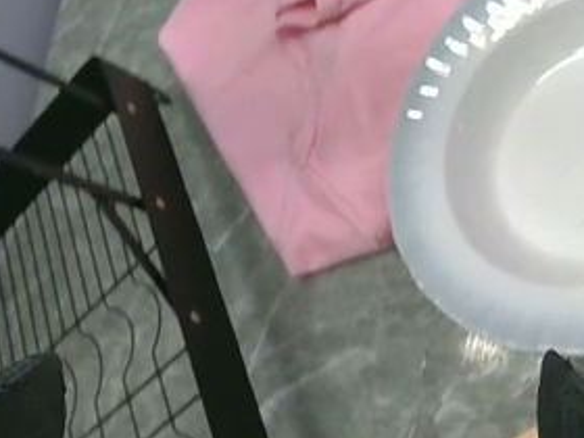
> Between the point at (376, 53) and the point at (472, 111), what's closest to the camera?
the point at (472, 111)
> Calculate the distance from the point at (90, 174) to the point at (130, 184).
65 mm
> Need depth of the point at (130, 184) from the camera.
674 mm
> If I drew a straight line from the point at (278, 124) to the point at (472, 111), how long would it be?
174 mm
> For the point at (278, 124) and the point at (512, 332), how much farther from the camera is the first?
203 mm
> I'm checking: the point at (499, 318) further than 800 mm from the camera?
no
